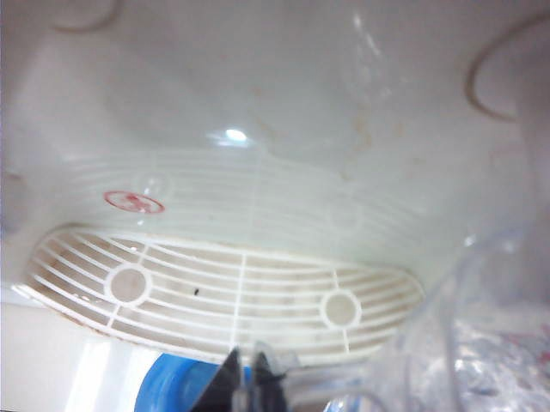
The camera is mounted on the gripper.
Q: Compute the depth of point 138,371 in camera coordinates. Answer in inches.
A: It's about 25.1 inches away.
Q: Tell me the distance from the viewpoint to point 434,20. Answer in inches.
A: The camera is 2.8 inches from point 434,20.
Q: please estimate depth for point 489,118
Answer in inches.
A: Maybe 3.7 inches.
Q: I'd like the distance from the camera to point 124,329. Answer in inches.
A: Maybe 8.1 inches.
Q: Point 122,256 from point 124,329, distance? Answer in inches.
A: Roughly 1.5 inches in a straight line.
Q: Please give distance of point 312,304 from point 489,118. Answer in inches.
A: My estimate is 6.2 inches.
